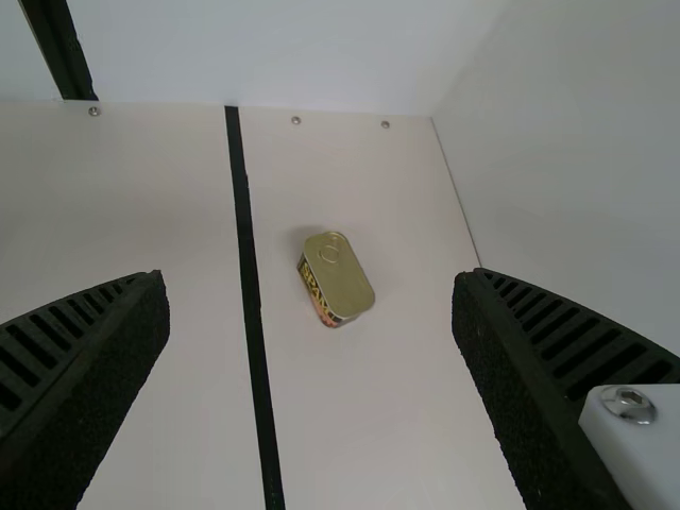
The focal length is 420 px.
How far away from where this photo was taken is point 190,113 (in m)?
0.552

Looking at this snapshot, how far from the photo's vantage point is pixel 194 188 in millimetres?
507

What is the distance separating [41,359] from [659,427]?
103mm

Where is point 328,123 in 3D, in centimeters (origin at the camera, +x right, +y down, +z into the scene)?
(-1.7, -19.1, 61.0)

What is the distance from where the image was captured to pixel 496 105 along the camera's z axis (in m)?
0.533

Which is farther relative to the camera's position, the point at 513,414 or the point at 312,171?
the point at 312,171

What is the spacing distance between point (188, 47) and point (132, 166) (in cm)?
15.5

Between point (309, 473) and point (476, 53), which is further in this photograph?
point (476, 53)

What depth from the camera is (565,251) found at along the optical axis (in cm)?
45.0

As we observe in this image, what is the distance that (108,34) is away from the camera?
0.450m

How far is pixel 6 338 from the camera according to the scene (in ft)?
0.256

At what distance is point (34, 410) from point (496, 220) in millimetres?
548

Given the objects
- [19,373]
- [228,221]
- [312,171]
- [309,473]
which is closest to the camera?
[19,373]

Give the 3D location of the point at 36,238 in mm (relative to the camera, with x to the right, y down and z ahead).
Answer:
(-319, -17, 433)

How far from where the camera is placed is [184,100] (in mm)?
551

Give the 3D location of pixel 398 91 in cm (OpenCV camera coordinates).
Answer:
(8.6, -23.8, 61.1)

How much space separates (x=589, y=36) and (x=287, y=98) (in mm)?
364

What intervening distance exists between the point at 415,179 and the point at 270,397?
14.36 inches

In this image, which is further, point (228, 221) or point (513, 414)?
point (228, 221)

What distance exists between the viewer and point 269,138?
56.9 centimetres

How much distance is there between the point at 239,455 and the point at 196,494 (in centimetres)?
4.8

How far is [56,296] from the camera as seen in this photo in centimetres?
41.4

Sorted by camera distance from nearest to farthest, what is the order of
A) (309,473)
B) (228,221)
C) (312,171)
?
1. (309,473)
2. (228,221)
3. (312,171)
